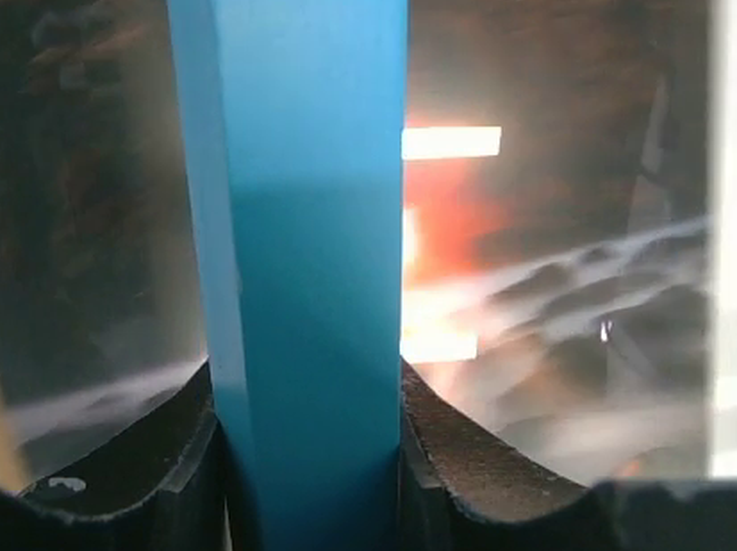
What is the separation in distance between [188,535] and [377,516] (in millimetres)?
30

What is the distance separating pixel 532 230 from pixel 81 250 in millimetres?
172

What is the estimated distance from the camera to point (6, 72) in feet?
0.682

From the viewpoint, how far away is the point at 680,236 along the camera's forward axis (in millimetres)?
312

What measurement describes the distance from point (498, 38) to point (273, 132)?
206 mm

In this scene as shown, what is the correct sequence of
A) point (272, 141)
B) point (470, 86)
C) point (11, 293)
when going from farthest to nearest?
point (470, 86), point (11, 293), point (272, 141)

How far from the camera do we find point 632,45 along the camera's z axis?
0.277 m

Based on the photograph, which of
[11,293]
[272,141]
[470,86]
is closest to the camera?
[272,141]

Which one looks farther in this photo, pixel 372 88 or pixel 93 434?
pixel 93 434

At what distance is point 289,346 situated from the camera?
83mm

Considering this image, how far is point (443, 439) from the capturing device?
92 millimetres

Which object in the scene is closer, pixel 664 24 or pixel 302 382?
pixel 302 382

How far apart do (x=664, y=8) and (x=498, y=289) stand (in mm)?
126

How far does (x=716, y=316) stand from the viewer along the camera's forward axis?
333 millimetres

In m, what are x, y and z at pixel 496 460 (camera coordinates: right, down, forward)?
(0.015, 0.022, 0.084)

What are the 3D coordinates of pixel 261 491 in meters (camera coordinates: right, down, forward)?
(-0.014, 0.027, 0.088)

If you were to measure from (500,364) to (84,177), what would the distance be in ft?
0.594

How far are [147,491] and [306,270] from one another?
0.029 m

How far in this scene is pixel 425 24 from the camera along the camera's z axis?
24.7 centimetres

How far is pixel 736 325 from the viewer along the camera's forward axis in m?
0.340

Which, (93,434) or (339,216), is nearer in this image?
(339,216)

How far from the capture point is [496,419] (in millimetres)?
309

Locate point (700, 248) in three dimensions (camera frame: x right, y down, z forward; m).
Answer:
(0.146, -0.012, 0.318)
